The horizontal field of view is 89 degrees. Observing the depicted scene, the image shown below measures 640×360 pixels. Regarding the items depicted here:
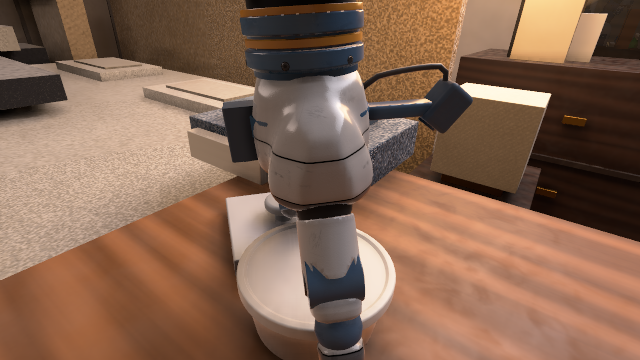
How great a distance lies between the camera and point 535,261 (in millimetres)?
325

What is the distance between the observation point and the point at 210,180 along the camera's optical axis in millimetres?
664

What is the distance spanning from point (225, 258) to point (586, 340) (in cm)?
30.3

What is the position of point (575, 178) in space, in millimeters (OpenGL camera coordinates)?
(865, 5, -1106)

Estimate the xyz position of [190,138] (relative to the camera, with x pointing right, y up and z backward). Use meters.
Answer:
(-0.203, 0.065, -0.512)

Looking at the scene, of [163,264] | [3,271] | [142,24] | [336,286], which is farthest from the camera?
[142,24]

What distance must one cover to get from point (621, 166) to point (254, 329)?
1.27 metres

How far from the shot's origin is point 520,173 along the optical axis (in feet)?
2.62

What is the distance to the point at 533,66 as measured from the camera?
41.99 inches

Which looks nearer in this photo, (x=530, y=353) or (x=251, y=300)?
(x=251, y=300)

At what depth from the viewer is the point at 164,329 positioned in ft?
0.80

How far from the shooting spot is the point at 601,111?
1.01 meters

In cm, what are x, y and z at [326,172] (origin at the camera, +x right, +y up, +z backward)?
(0.3, 0.3, -13.9)

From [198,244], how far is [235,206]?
0.182ft

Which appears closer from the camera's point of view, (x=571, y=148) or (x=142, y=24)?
(x=571, y=148)

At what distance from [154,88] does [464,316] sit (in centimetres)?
130.2

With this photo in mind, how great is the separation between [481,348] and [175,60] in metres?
2.20

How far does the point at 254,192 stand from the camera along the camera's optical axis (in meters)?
0.43

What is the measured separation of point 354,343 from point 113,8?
2780mm

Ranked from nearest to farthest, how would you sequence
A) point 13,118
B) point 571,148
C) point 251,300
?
point 251,300 → point 13,118 → point 571,148

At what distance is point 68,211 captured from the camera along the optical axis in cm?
54.8

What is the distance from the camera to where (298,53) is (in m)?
0.14

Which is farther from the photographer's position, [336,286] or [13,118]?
[13,118]
